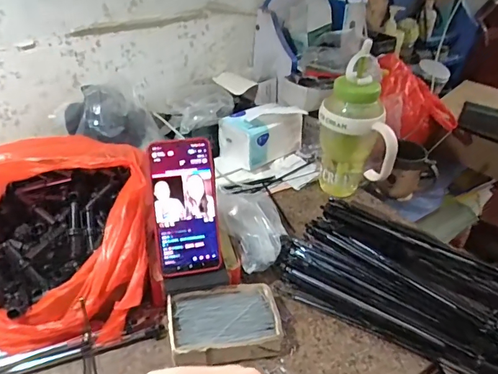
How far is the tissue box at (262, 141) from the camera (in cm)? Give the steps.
Edges: (219, 143), (307, 112)
Actual span parallel to the image plane ≈ 18.1 cm
Span in pixels = √((307 − 219)² + (143 − 112)²) = 93 px
Focal length ≈ 420 px
Distance from the camera = focal length × actual span ÷ span in pixels = 420 × 18.1 ÷ 93 = 81.7 cm
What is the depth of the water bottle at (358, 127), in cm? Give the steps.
Edges: (368, 38), (370, 181)
Actual span parallel to the image plane ≈ 23.9 cm
Span in pixels = √((370 − 368)² + (181 − 38)²) = 143 px
Distance from the camera = focal length × actual span ÷ span in pixels = 420 × 23.9 ÷ 143 = 70.2 cm
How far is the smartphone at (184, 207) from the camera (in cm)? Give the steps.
Edges: (178, 139), (192, 274)
Actual span parallel to the image plane ≈ 16.5 cm
Span in pixels = √((192 − 178)² + (274 − 139)²) = 136 px
Distance from the camera = focal length × actual span ÷ span in pixels = 420 × 16.5 ÷ 136 = 51.0 cm
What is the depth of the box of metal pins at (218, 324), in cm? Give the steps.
Edges: (167, 325), (282, 325)
Actual span parallel to the image plane ≈ 13.9 cm
Span in pixels = 282 − 167 = 115 px
Distance from the camera = focal length × actual span ÷ span in pixels = 420 × 13.9 ÷ 115 = 50.8 cm
